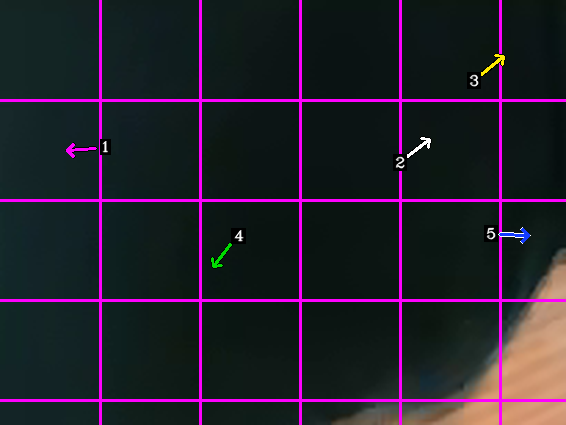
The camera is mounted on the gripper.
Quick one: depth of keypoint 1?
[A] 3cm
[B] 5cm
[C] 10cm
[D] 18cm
D
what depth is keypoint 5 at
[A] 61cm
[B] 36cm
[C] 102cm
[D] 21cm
D
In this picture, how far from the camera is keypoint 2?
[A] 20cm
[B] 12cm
A
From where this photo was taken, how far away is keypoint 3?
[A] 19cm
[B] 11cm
A
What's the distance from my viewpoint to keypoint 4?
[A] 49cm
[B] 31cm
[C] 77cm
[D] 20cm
D
